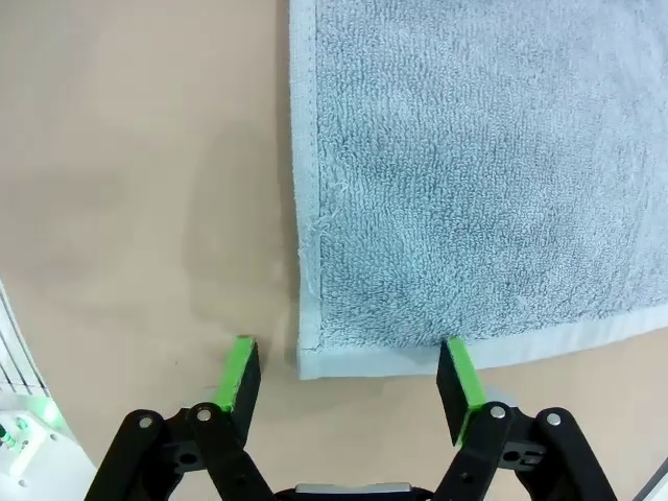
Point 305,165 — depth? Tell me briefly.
Depth: 0.121 metres.
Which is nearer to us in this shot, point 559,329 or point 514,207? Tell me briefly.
That's point 514,207.
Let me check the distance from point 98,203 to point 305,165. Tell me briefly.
Estimated: 0.077 metres.
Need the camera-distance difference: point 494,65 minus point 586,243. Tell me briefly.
Something like -0.033 metres.
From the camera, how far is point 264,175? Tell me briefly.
It's 0.121 metres away.
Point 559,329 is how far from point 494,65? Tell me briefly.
0.127 metres
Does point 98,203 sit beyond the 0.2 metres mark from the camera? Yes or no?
no
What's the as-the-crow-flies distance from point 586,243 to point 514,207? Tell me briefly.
approx 0.047 metres
